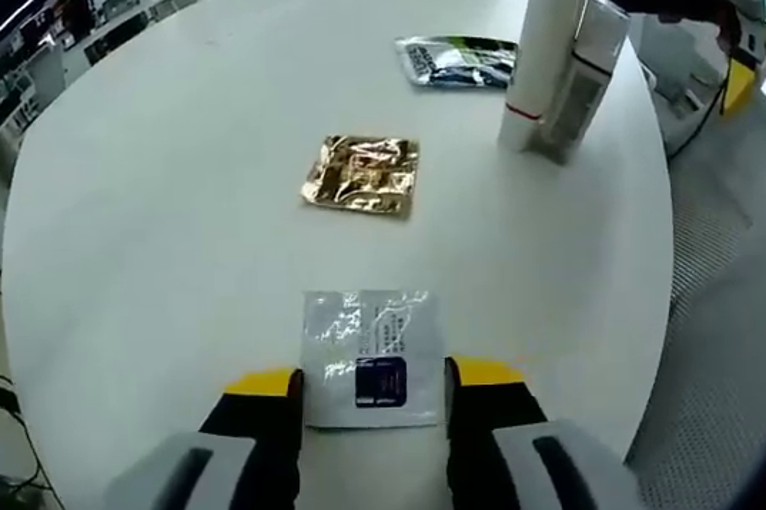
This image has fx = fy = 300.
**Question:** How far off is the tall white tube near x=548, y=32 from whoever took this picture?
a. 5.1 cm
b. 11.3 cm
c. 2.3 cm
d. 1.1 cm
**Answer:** b

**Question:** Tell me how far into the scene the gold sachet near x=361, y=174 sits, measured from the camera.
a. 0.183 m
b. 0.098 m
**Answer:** a

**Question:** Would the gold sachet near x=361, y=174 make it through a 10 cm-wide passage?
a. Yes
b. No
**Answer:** a

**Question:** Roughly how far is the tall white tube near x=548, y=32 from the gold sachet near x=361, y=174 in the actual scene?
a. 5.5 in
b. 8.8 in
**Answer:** a

